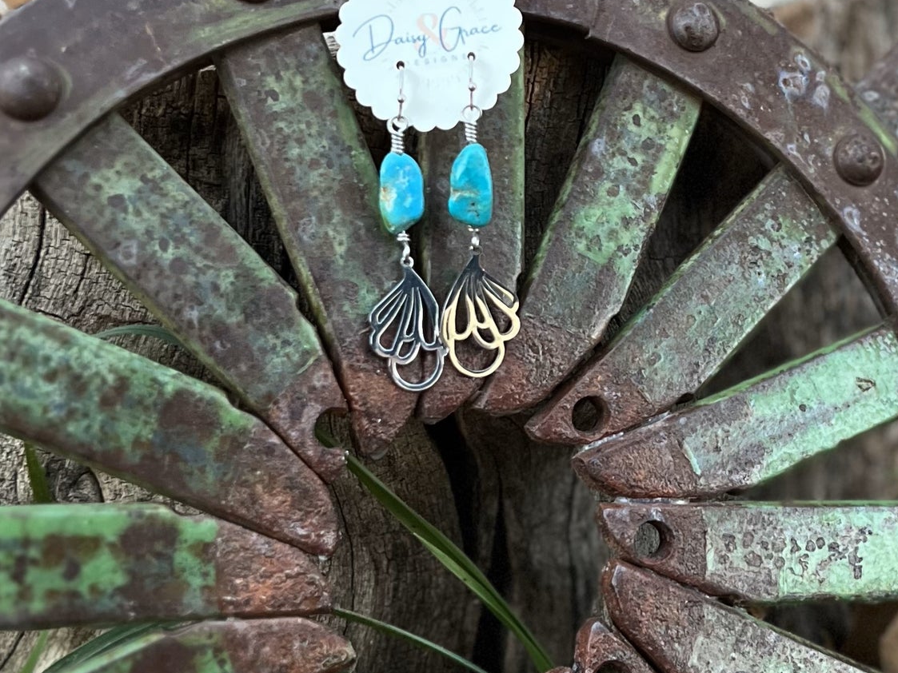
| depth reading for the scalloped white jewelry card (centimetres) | 58.8 |
